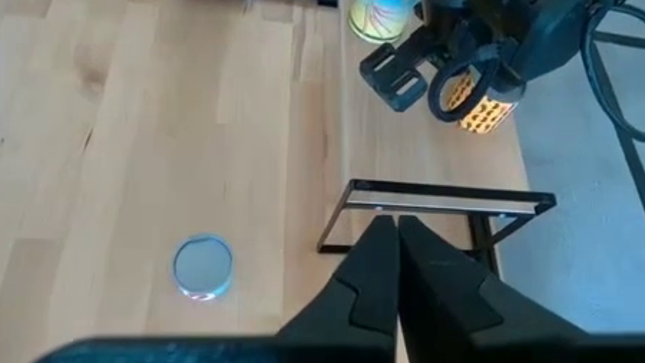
Query: the point at column 394, row 155 or the point at column 310, row 134 nearer to camera
Result: the point at column 394, row 155
Query: the point at column 208, row 330 or the point at column 363, row 68 nearer to camera
Result: the point at column 363, row 68
Query: the point at column 430, row 58 or the point at column 288, row 185 nearer to camera
Result: the point at column 430, row 58
Query: How far is the point at column 473, row 194 from where the picture was taken?
Result: 42.4 cm
Query: Could you work out the distance between the point at column 208, row 330 and the point at column 288, row 185?
Result: 19.1 cm
Query: If I drew a straight line from the point at column 363, row 68 to the point at column 473, row 194, how long would it be?
Result: 15.5 cm
